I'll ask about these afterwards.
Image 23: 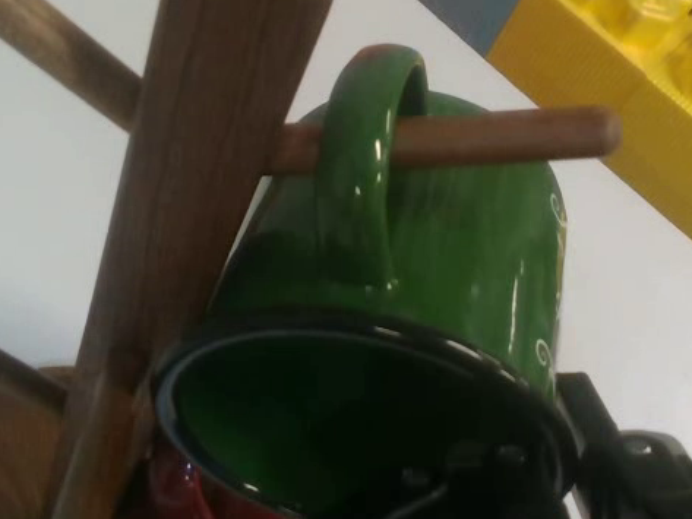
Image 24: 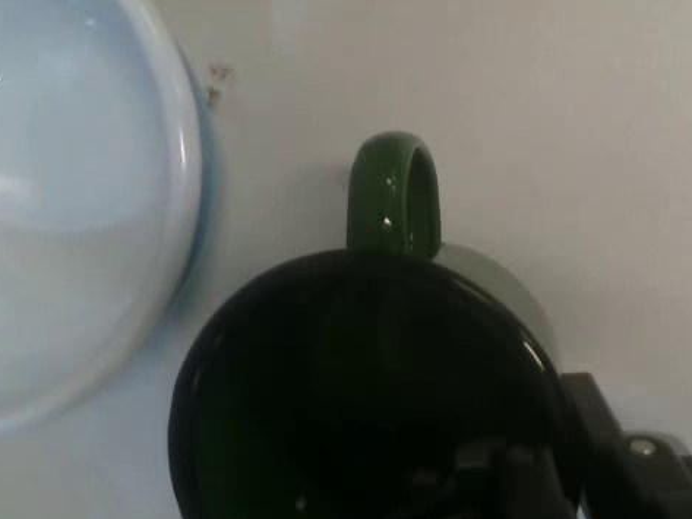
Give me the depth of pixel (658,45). approx. 0.250 m
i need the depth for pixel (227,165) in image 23 approx. 0.151 m
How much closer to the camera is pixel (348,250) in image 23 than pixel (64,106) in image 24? 0.136 m
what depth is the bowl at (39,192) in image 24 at approx. 0.288 m
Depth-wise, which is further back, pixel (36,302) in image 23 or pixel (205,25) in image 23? pixel (36,302) in image 23
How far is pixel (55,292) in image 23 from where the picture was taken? approx. 0.430 m
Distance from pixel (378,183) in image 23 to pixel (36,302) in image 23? approx. 0.319 m
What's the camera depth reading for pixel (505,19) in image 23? approx. 0.917 m
